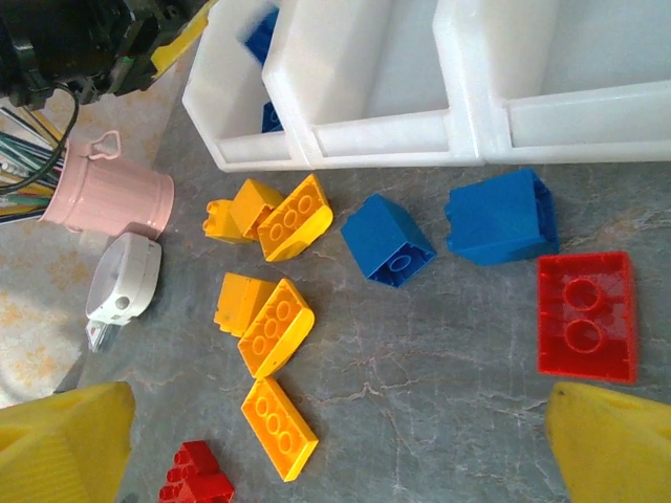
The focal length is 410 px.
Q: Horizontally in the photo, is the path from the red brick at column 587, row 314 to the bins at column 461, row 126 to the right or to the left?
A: Left
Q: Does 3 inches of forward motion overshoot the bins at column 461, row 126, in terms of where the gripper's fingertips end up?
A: No
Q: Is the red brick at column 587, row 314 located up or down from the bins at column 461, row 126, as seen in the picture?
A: Down
